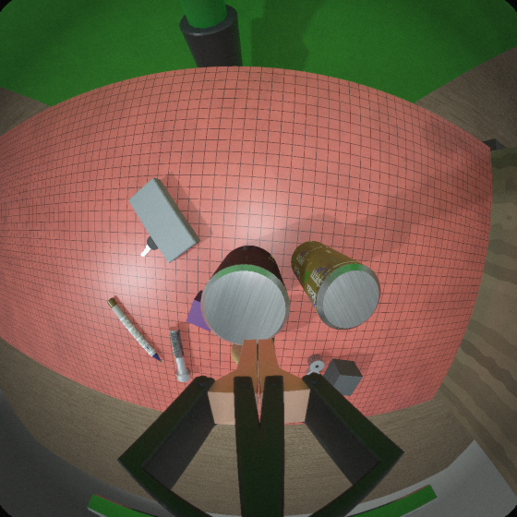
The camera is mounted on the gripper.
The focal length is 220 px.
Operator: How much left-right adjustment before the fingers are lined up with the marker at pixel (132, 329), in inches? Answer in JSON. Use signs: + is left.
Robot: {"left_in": 7.4}
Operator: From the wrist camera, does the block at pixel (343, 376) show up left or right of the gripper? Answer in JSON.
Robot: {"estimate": "right"}
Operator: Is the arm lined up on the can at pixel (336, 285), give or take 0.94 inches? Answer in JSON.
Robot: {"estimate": false}
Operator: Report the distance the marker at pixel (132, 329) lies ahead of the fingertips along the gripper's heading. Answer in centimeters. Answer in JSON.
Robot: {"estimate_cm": 17.0}
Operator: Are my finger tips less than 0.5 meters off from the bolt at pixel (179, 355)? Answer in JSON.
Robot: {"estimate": true}
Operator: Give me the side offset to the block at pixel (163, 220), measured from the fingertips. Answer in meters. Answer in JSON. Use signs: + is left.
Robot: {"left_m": 0.109}
